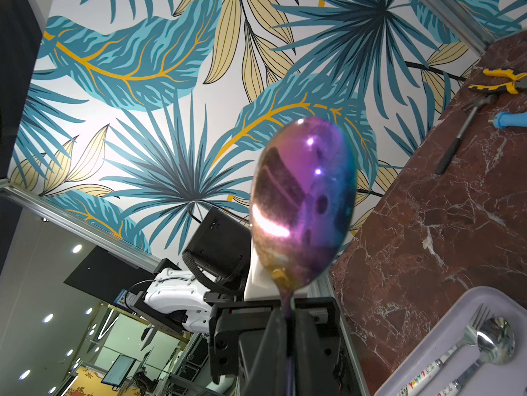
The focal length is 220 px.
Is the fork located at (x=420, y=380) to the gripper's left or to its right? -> Right.
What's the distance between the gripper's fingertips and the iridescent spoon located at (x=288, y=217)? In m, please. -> 0.047 meters.
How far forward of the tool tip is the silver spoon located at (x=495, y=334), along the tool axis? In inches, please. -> 4.1 inches.
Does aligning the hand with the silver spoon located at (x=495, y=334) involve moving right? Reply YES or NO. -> YES.
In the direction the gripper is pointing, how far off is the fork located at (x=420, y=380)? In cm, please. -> 10.9 centimeters.
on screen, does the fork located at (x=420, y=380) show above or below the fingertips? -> Below.
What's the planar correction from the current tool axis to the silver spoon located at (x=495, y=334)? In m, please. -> 0.238 meters to the right, 0.165 meters down.
